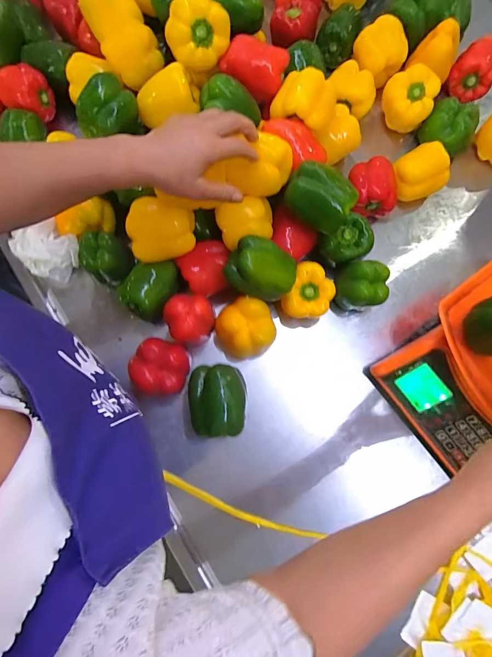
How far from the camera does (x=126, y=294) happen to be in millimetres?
531

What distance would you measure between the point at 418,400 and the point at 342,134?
44.3cm

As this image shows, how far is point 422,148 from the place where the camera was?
1.916 ft

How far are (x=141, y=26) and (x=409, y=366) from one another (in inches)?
26.54

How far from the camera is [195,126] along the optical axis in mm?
394

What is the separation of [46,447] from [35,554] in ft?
0.195

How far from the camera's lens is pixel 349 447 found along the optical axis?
740mm

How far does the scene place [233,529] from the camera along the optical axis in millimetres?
714

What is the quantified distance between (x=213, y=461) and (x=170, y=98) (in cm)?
81.1

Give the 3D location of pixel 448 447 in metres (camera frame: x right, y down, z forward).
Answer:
(0.298, 0.175, 0.511)

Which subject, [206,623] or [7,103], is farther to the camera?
[7,103]

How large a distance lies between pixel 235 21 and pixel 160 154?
0.360 meters

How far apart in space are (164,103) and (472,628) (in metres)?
0.898

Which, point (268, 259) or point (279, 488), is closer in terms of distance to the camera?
point (268, 259)

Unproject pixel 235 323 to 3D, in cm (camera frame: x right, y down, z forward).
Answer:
(-1.5, -0.7, 49.9)

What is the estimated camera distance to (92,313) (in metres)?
0.595

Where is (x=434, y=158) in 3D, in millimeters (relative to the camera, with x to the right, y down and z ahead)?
(303, -273, 557)

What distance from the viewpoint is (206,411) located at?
0.485m

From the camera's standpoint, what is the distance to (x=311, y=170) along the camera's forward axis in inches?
18.49

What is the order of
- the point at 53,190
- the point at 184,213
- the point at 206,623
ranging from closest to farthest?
the point at 206,623
the point at 53,190
the point at 184,213

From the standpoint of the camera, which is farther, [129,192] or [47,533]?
[129,192]

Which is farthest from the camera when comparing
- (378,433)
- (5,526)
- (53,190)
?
(378,433)

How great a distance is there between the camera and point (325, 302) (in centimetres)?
52.7
